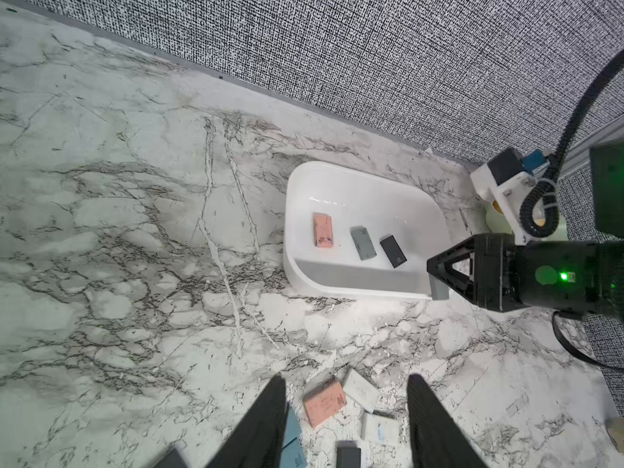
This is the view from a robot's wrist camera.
Suppose you list the objects from nearest to farthest relative to the camera. Is the pink eraser at pixel x=322, y=405 listed earlier than the black eraser at pixel x=387, y=242?
[A] no [B] yes
=> [B] yes
In the OpenGL convention, where the camera looks down the negative z axis, which object has the more negative z value, the pink eraser at pixel x=322, y=405 or the black eraser at pixel x=387, y=242?
[A] the black eraser [B] the pink eraser
=> [A] the black eraser
